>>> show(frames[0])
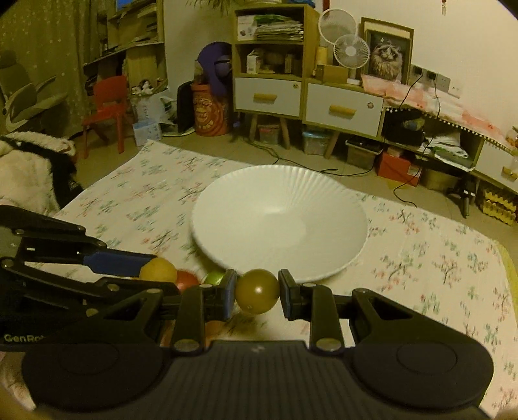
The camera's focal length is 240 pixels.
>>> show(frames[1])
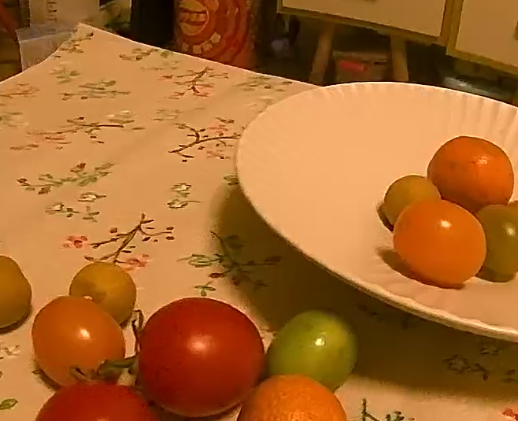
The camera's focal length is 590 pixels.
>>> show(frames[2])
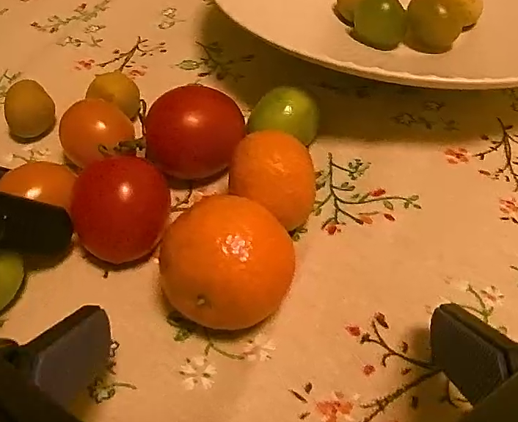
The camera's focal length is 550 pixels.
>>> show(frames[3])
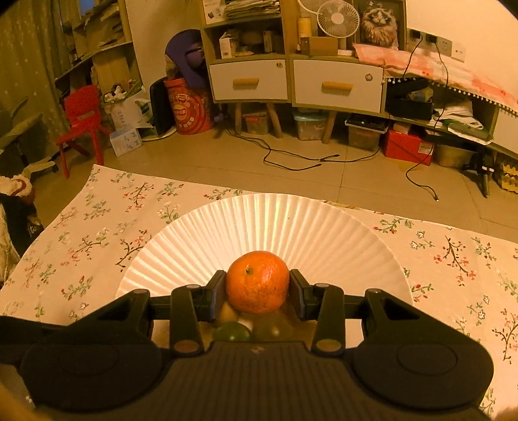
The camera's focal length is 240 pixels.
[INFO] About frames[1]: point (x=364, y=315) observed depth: 8.7 inches
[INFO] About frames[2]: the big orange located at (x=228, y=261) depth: 6.1 inches
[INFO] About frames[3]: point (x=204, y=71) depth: 41.0 inches
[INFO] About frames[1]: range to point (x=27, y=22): 62.7 inches
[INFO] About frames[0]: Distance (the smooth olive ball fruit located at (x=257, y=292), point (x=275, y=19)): 47.6 inches
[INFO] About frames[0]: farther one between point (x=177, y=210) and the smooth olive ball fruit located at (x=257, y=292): Point (x=177, y=210)
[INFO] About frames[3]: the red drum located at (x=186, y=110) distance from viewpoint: 46.8 inches
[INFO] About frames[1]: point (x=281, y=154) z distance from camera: 10.4 inches
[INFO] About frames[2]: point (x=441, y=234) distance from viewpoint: 7.4 inches
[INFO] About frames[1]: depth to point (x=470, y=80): 45.7 inches
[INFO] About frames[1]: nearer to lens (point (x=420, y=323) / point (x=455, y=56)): Point (x=420, y=323)
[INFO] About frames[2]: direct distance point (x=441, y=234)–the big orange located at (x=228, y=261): 3.2 inches
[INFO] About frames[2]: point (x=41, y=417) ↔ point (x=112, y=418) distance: 3.8 inches
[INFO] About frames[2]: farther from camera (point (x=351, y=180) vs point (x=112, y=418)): Point (x=351, y=180)
